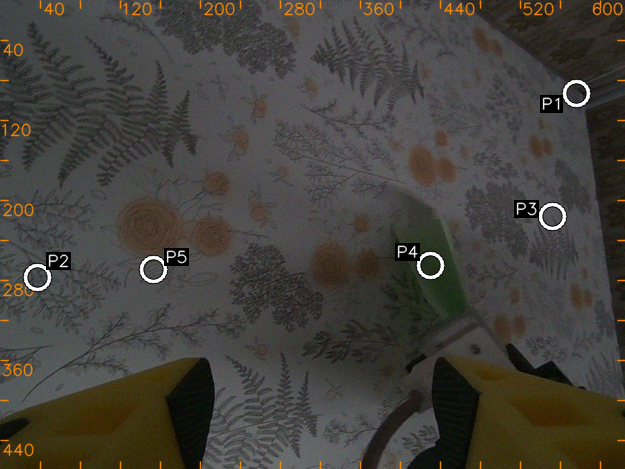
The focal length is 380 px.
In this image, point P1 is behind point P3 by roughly 14.3 cm.
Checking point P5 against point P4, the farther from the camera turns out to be point P4.
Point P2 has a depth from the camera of 21.1 cm.
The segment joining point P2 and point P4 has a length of 30.3 cm.
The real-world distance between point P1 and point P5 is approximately 82.3 cm.
